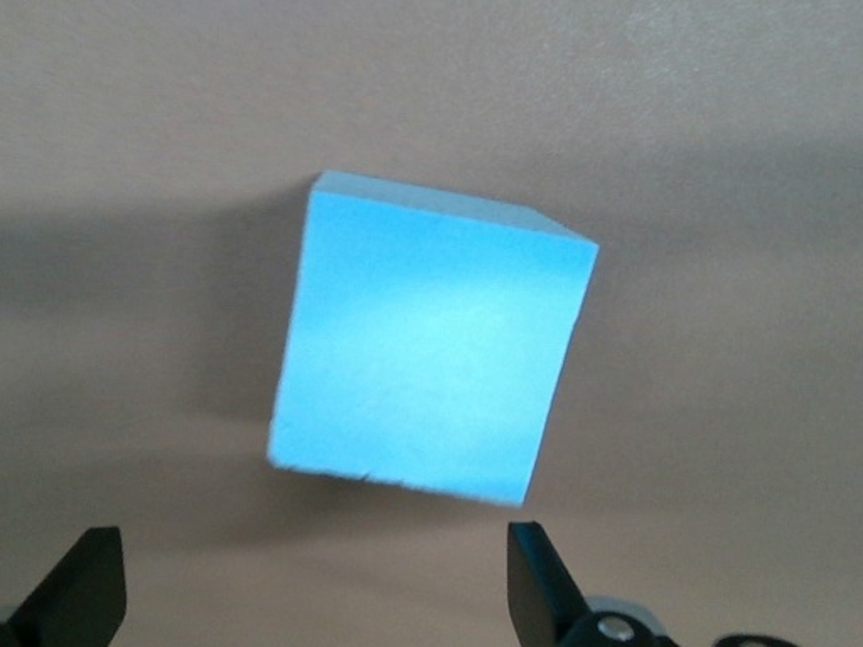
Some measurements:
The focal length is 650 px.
**Quick one: depth of the blue block? A rough figure will do.**
About 13cm

**how far should the hand go to the side and up or down to be in front of the blue block
A rough figure will do.**
Right by 3cm / up by 6cm

